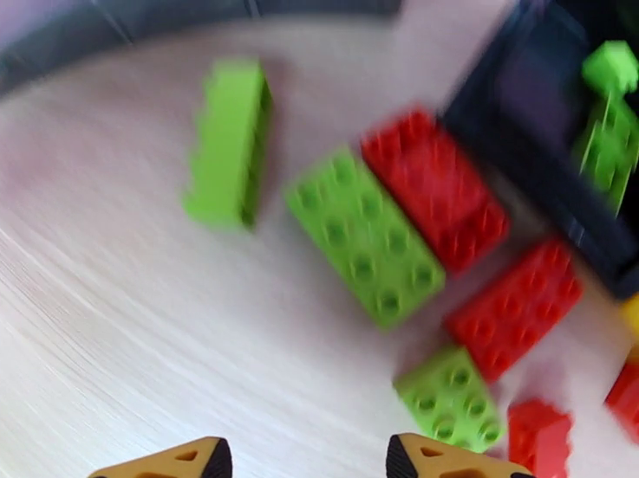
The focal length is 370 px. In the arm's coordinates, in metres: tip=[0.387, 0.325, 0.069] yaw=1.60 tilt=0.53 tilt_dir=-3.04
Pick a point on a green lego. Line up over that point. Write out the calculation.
Green lego: pixel (343, 209)
Spot straight below the gripper: (314, 393)
Gap right in the image ~ 0.012 m
Gap up in the image ~ 0.074 m
Image right, in the arm's axes = (cos(yaw), sin(yaw)) = (cos(1.60), sin(1.60)) = (-0.029, 1.000)
Image up, in the arm's axes = (-sin(yaw), cos(yaw)) = (-1.000, -0.029)
Move = gap right * image right + gap up * image up = 0.012 * (-0.029, 1.000) + 0.074 * (-1.000, -0.029) = (-0.074, 0.010) m
Target = tip + move = (0.387, 0.325) + (-0.074, 0.010) = (0.313, 0.335) m
Distance to move = sqrt((-0.074)**2 + 0.010**2) = 0.075 m
Lined up to begin with (within 0.02 m)? 0.075 >= 0.02, so no
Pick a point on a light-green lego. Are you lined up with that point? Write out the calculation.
Light-green lego: pixel (445, 393)
Spot straight below the gripper: (314, 393)
Gap right in the image ~ 0.052 m
Gap up in the image ~ 0.002 m
Image right, in the arm's axes = (cos(yaw), sin(yaw)) = (cos(1.60), sin(1.60)) = (-0.029, 1.000)
Image up, in the arm's axes = (-sin(yaw), cos(yaw)) = (-1.000, -0.029)
Move = gap right * image right + gap up * image up = 0.052 * (-0.029, 1.000) + 0.002 * (-1.000, -0.029) = (-0.004, 0.052) m
Target = tip + move = (0.387, 0.325) + (-0.004, 0.052) = (0.383, 0.377) m
Distance to move = sqrt((-0.004)**2 + 0.052**2) = 0.052 m
Lined up (within 0.02 m)? 0.052 >= 0.02, so no
